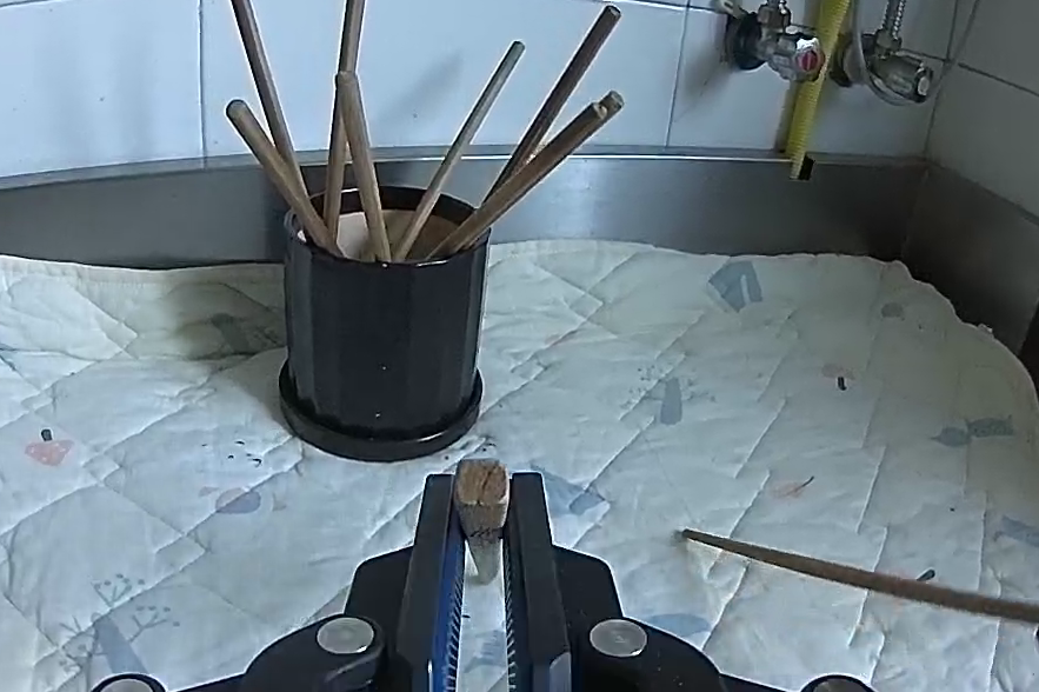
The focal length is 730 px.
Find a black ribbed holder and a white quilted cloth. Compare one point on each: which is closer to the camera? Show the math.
Black ribbed holder: at (380, 377), depth ≈ 35.1 cm
White quilted cloth: at (79, 487), depth ≈ 31.2 cm
Compare the depths: 31.2 < 35.1
Closer to the camera: white quilted cloth
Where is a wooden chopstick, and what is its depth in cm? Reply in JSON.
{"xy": [465, 137], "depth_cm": 40.2}
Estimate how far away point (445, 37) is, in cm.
44.0
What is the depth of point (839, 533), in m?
0.33
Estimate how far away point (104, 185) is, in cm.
38.3
